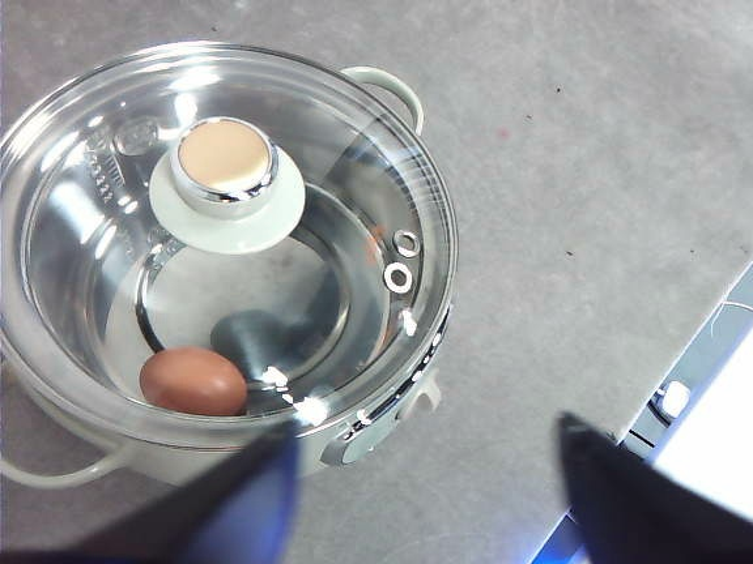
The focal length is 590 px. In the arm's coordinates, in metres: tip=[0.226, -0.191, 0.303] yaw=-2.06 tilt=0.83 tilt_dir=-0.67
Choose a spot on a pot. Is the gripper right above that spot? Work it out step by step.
Pot: pixel (394, 418)
Going straight down, the gripper lands at: (343, 547)
Error right in the picture: about 0.020 m
Error up in the picture: about 0.063 m
Picture right, in the arm's axes = (cos(yaw), sin(yaw)) = (cos(-2.06), sin(-2.06)) = (-0.470, -0.883)
Picture up, in the arm's axes = (-sin(yaw), cos(yaw)) = (0.883, -0.470)
Move = error right * picture right + error up * picture up = 0.020 * (-0.470, -0.883) + 0.063 * (0.883, -0.470) = (0.046, -0.047) m
Goal = tip + move = (0.226, -0.191) + (0.046, -0.047) = (0.272, -0.238) m
Length of the move = sqrt(0.046^2 + (-0.047)^2) = 0.066 m
Lined up (within 0.02 m)? 0.066 >= 0.02, so no
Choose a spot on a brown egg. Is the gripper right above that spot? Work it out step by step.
Brown egg: pixel (191, 381)
Going straight down, the gripper lands at: (343, 547)
Error right in the picture: about -0.092 m
Error up in the picture: about 0.075 m
Picture right, in the arm's axes = (cos(yaw), sin(yaw)) = (cos(-2.06), sin(-2.06)) = (-0.470, -0.883)
Picture up, in the arm's axes = (-sin(yaw), cos(yaw)) = (0.883, -0.470)
Move = error right * picture right + error up * picture up = -0.092 * (-0.470, -0.883) + 0.075 * (0.883, -0.470) = (0.109, 0.046) m
Goal = tip + move = (0.226, -0.191) + (0.109, 0.046) = (0.335, -0.145) m
Length of the move = sqrt(0.109^2 + 0.046^2) = 0.118 m
Lined up (within 0.02 m)? 0.118 >= 0.02, so no
